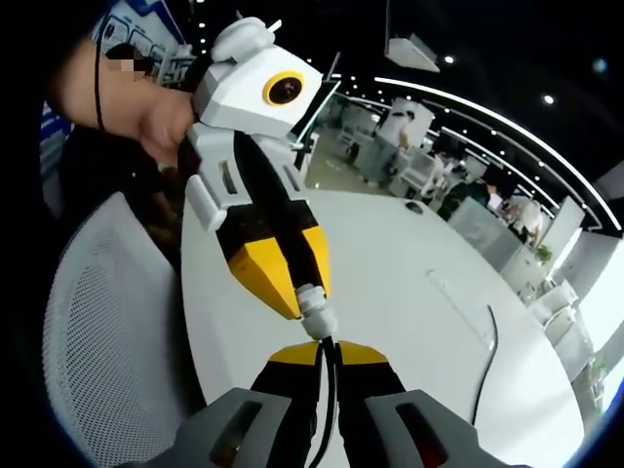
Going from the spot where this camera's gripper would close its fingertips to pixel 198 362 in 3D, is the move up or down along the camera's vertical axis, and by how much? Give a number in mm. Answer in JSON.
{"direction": "down", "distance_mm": 93}

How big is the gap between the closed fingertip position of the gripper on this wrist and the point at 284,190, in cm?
10.0

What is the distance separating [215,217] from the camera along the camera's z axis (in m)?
0.09

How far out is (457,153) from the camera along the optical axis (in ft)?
8.98

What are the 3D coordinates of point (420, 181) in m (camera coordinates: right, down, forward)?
(1.387, -0.851, 2.573)

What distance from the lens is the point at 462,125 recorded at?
3649mm

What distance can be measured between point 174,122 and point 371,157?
3.72 metres

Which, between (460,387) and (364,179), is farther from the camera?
(364,179)

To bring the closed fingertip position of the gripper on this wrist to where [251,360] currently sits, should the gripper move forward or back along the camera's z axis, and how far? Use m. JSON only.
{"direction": "forward", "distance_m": 0.105}

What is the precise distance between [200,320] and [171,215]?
25.42 inches

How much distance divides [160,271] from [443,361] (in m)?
0.54

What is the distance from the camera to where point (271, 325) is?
285mm

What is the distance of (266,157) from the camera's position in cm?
13.4

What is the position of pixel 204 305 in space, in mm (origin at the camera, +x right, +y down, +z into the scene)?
(-179, 96, 267)

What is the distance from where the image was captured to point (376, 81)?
3892 mm

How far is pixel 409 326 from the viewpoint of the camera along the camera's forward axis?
36.1 cm

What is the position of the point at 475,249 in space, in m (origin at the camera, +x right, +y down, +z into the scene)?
(0.825, 0.036, 0.886)

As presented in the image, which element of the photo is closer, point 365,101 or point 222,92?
point 222,92

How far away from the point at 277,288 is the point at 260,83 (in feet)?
0.38

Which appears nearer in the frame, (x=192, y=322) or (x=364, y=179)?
(x=192, y=322)

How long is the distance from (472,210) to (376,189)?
270.0 centimetres

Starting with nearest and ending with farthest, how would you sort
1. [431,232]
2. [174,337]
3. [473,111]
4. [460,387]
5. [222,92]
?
[222,92] < [174,337] < [460,387] < [431,232] < [473,111]

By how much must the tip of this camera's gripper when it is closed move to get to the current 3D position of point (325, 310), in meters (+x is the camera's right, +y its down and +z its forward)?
(-0.002, -0.024, -0.014)

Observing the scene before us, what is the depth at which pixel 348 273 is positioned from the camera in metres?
0.43

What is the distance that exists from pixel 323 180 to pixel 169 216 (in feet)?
8.47

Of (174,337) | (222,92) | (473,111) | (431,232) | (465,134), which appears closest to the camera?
(222,92)

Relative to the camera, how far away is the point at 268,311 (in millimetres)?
302
